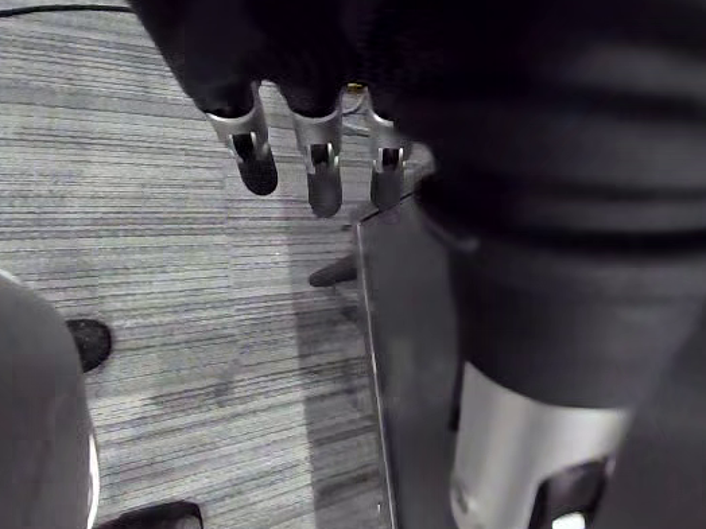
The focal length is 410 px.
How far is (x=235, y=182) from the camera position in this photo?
1.846ft

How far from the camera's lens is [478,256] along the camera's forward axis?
0.243ft

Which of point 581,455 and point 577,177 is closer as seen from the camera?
point 577,177

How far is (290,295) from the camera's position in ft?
1.88

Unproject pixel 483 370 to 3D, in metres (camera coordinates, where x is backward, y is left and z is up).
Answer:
(-0.085, -0.027, -0.022)

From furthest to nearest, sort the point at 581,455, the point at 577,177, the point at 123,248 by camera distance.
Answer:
the point at 123,248 → the point at 581,455 → the point at 577,177

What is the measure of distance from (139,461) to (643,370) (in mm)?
559

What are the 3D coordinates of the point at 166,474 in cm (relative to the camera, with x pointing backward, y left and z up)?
(-50.1, 22.3, -25.2)

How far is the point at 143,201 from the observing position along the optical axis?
1.721 feet

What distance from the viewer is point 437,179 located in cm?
8.2

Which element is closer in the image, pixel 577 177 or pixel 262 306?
pixel 577 177

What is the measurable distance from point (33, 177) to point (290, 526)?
53.9cm

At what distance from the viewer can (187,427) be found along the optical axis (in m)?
0.51

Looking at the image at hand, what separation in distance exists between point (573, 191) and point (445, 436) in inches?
12.80

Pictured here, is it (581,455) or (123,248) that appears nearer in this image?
(581,455)

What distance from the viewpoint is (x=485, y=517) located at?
0.316 ft

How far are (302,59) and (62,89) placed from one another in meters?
0.57

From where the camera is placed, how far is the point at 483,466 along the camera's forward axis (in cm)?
9.1

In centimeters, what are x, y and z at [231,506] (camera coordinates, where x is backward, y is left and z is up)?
(-52.3, 15.3, -30.5)

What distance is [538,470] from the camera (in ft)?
0.28

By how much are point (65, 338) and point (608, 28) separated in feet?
0.72

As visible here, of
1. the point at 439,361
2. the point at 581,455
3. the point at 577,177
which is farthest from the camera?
the point at 439,361

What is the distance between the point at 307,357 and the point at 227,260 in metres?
0.17
